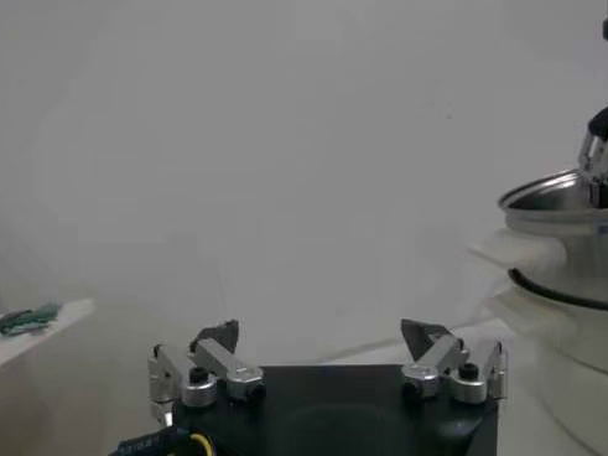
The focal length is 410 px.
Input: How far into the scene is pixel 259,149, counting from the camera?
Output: 0.629 meters.
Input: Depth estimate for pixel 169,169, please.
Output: 0.636 meters.
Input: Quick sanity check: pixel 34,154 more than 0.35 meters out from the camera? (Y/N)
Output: Y.
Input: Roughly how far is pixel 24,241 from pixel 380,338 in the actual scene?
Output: 0.608 meters.
